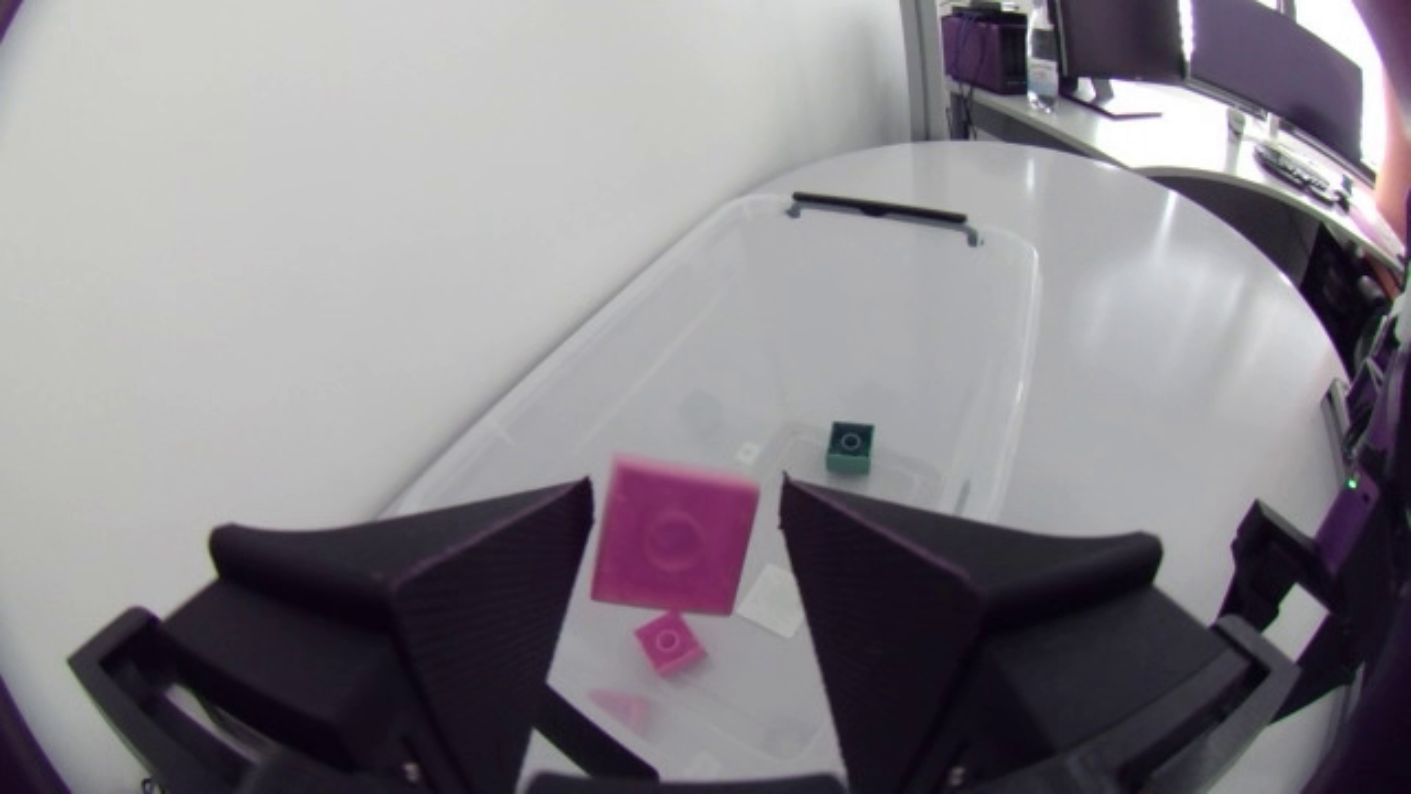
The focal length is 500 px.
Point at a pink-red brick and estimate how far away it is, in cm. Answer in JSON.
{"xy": [669, 548], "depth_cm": 9.8}
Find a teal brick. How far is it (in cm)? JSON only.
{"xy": [852, 448], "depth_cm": 33.0}
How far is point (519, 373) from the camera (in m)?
0.526
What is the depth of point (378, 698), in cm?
3.3
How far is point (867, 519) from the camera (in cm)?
6.7
